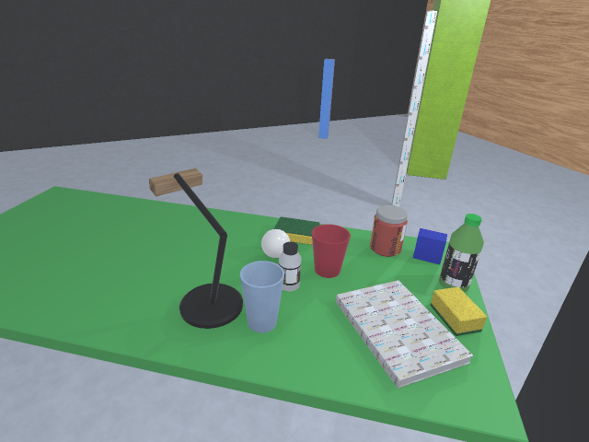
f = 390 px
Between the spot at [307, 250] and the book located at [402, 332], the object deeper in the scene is the spot at [307, 250].
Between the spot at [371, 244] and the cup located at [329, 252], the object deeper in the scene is the spot at [371, 244].
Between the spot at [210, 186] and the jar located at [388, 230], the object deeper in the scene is the spot at [210, 186].
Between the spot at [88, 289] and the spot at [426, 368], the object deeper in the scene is the spot at [88, 289].
